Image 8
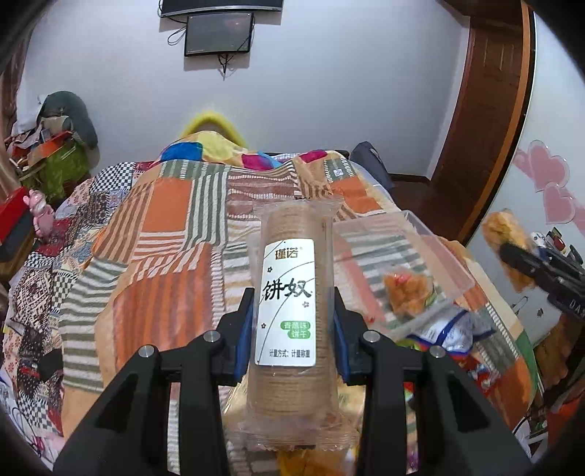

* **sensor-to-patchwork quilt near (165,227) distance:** 461 millimeters
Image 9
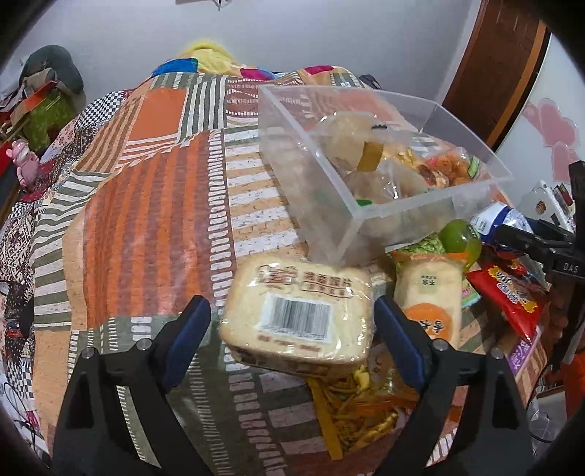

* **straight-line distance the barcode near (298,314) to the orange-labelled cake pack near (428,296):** 68 millimeters
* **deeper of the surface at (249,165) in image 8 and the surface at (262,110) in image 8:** the surface at (262,110) in image 8
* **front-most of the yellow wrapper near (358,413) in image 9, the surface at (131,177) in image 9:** the yellow wrapper near (358,413) in image 9
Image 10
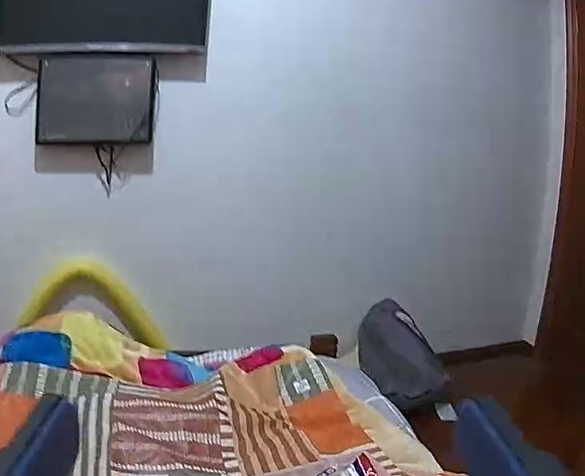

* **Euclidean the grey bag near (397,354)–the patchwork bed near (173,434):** 1243 millimeters
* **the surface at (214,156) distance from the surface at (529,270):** 1640 millimeters
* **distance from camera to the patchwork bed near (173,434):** 690 millimeters
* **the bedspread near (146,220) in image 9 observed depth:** 169 millimeters
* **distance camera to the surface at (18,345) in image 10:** 822 millimeters
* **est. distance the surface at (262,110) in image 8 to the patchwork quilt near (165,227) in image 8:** 1171 millimeters
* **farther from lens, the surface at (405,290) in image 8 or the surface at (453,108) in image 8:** the surface at (453,108) in image 8
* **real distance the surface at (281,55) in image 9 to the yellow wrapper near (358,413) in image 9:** 1624 millimeters
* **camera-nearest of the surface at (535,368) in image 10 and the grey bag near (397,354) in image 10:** the grey bag near (397,354) in image 10
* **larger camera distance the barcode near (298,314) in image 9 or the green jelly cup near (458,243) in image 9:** the green jelly cup
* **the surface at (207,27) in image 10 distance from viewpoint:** 1521 millimeters
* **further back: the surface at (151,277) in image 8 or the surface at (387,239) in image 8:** the surface at (387,239) in image 8
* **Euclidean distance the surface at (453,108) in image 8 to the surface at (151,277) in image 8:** 2463 millimeters
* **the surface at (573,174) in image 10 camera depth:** 2046 millimeters
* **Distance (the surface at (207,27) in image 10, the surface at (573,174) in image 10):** 1739 millimeters
